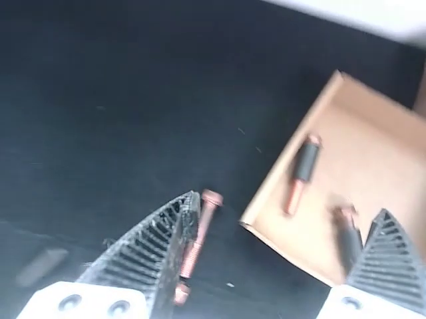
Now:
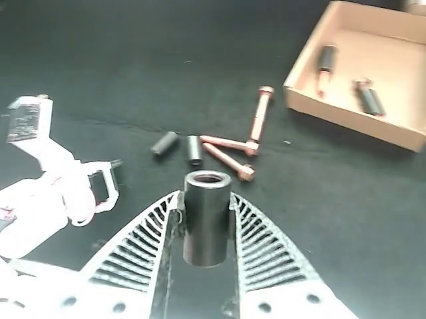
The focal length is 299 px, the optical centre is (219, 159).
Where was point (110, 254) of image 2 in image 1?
on the gripper
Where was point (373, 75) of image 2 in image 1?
[359, 196]
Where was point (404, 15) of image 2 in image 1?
[425, 127]
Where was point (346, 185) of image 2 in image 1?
out of view
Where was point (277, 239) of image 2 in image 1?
on the gripper
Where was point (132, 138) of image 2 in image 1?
out of view
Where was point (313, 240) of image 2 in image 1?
out of view
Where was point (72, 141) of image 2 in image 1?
out of view
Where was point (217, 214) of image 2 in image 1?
out of view
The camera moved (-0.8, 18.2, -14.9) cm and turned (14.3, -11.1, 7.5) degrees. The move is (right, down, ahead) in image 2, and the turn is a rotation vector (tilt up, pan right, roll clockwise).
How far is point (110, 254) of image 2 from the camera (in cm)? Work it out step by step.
Match in image 1: it moves with the camera, so can't triangulate
Estimated depth ~ 9.5 cm
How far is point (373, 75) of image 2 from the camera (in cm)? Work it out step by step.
Match in image 1: (359, 196)
Lens distortion: small
With the camera's turn undone = (359, 196) rotated by (-14.3, 11.1, -7.5) degrees = (460, 259)
Parallax in y = 259 - 75 = 184 px
Pixels from centre = 259 - 159 = 100 px
Depth = (focal length * move down - pixels from centre * move ahead) / parallax = (299 * 18.2 - 100 * (-14.9)) / 184 = (5441.8 - (-1490)) / 184 = 6931.8 / 184 = 37.7 cm
